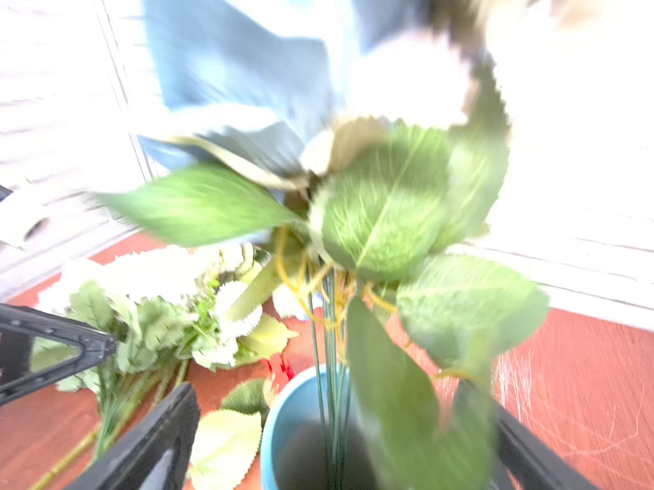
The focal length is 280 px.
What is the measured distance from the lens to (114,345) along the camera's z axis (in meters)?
0.190

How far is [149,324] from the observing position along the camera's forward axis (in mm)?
306

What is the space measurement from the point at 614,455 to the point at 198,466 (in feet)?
1.463

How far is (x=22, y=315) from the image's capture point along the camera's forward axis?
161 mm

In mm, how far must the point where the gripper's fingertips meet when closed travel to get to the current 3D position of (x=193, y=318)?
289

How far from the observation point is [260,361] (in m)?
0.408

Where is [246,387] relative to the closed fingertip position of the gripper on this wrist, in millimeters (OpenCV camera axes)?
(-99, 118, 252)

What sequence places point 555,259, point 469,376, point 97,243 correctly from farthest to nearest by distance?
point 97,243 > point 555,259 > point 469,376

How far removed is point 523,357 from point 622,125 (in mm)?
325

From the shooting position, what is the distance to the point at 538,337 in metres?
0.431

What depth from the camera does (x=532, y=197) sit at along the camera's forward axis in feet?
1.485

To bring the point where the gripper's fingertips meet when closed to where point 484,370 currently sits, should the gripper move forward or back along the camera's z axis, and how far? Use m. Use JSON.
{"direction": "back", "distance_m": 0.021}

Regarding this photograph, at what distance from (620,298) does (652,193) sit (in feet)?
0.566

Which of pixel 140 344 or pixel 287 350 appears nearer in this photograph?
pixel 140 344

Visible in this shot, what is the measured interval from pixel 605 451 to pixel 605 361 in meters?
0.138

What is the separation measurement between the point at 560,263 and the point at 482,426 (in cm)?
54.0

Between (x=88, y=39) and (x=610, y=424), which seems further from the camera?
(x=88, y=39)

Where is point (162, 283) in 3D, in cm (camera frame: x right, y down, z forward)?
(-18.4, 4.0, 30.8)

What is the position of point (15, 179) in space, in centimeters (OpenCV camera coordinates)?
(-62.4, -12.3, 54.1)

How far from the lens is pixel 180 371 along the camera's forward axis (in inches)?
15.18

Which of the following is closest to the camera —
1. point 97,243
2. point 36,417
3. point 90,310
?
point 90,310

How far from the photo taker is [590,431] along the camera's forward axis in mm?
325

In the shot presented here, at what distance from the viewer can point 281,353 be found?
413mm

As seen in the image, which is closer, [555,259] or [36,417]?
[36,417]

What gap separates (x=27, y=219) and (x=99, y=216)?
61.7cm

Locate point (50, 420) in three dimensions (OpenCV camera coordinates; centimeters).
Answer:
(-34.6, 20.7, 34.5)

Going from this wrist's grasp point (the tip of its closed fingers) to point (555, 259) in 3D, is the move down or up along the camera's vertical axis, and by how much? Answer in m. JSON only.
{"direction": "up", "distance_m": 0.025}
